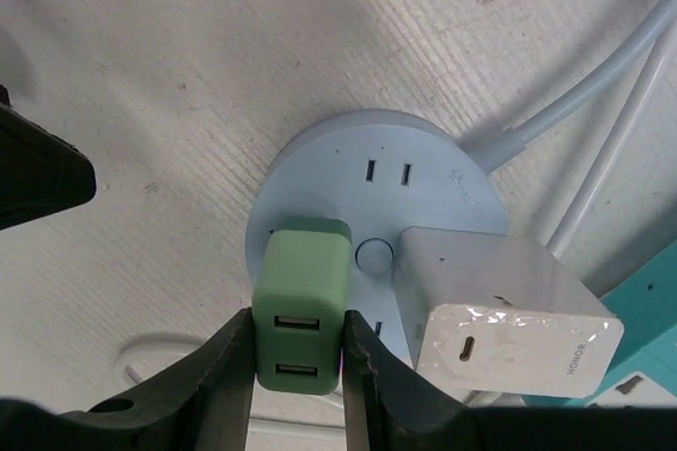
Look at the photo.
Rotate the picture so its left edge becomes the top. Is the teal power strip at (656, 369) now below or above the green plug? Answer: Below.
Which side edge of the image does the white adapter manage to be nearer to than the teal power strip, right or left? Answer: Left.
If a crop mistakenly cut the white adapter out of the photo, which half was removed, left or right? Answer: Right.
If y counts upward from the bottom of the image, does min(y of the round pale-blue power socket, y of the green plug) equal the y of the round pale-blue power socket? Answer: No.
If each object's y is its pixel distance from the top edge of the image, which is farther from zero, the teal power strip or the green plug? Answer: The teal power strip.
